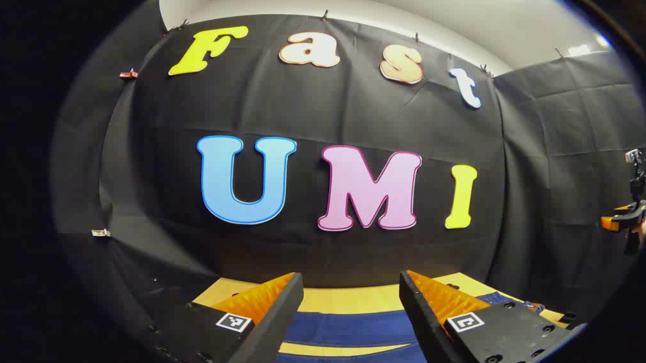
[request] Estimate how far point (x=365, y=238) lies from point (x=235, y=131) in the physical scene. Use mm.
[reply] 527mm.
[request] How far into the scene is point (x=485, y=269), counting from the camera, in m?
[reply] 0.564m.
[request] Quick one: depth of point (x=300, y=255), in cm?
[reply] 57.4cm.
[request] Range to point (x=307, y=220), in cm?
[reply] 56.8cm.
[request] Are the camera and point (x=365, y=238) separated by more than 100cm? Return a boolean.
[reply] False
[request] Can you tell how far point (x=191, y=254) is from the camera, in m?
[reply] 0.566m.
